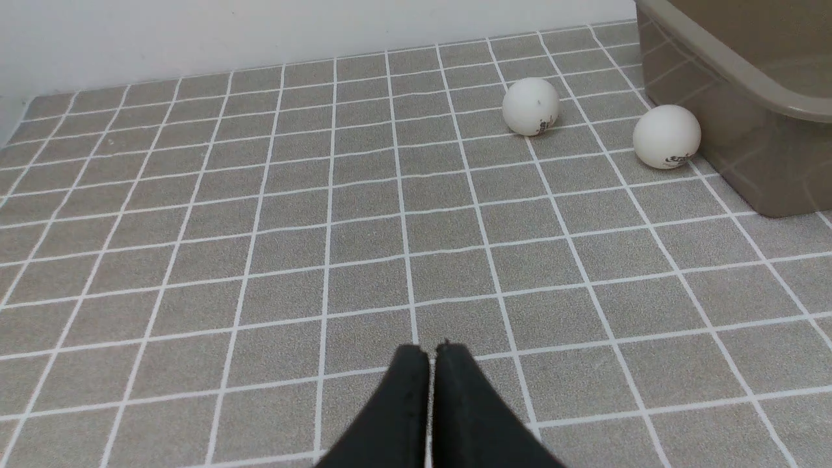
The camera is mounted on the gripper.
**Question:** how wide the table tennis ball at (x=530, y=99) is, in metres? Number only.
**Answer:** 0.039

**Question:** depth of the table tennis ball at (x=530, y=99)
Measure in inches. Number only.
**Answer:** 16.1

